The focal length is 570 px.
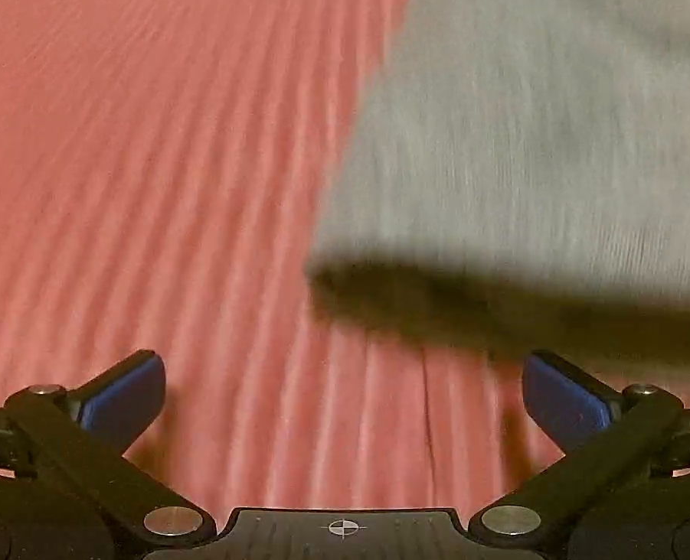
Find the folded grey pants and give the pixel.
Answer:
[623,140]

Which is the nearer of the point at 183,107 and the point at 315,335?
the point at 315,335

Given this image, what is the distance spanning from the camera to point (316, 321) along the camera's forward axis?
196 millimetres

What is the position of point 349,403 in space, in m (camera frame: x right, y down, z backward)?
(0.002, 0.040, -0.181)

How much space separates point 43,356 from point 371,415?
4.48 inches

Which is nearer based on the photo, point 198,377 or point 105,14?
point 198,377

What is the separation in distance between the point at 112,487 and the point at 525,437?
0.140 metres

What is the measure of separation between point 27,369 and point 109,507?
0.134 meters

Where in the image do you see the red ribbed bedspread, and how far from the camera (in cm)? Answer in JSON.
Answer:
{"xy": [72, 109], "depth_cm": 24.4}

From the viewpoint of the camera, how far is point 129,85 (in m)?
0.256

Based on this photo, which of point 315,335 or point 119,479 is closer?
point 119,479

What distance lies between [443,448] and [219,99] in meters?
0.180

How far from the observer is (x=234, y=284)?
201mm

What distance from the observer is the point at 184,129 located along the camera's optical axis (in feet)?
0.784

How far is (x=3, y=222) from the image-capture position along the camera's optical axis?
0.208 m

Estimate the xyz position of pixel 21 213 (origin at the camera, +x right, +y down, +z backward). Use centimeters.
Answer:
(-13.4, -2.5, -21.1)

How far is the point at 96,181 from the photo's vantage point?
0.222 metres

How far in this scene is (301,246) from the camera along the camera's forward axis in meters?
0.210

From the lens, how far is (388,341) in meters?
0.193
